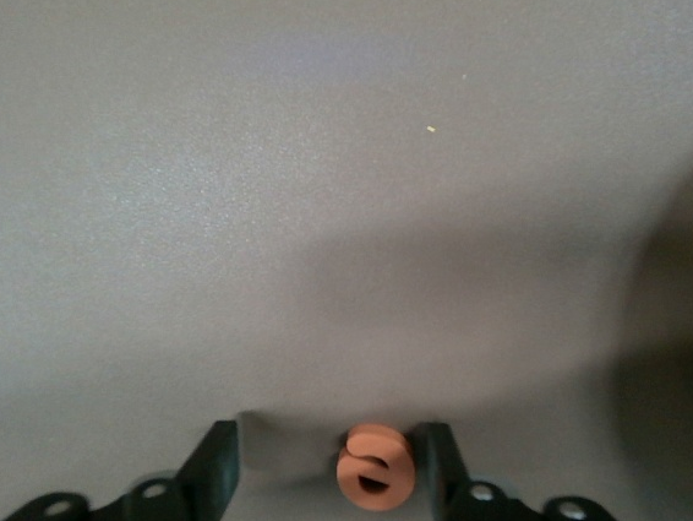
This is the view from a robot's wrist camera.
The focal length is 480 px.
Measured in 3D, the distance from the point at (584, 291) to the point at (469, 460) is 6.5 cm.
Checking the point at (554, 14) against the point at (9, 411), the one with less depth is the point at (554, 14).
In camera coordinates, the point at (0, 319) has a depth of 16.9 cm.
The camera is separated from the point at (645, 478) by 14.2 cm.
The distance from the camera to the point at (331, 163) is 14.9 cm.
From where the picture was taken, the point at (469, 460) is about 15.1 cm away.
